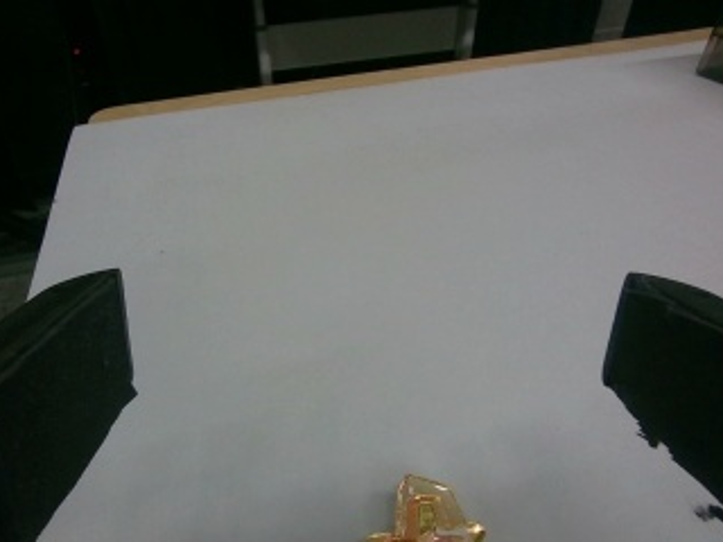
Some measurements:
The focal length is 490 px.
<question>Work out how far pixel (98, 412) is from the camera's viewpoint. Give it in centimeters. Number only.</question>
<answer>7.4</answer>
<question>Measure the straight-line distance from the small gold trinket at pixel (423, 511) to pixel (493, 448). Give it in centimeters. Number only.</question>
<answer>4.2</answer>
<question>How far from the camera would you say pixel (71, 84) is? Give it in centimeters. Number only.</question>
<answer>116.1</answer>
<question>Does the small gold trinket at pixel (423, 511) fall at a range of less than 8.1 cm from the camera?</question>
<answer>No.</answer>
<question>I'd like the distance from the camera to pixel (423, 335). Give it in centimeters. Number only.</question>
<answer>21.4</answer>
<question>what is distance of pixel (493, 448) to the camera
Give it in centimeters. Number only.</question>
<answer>17.3</answer>
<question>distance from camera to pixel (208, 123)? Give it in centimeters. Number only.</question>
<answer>39.6</answer>
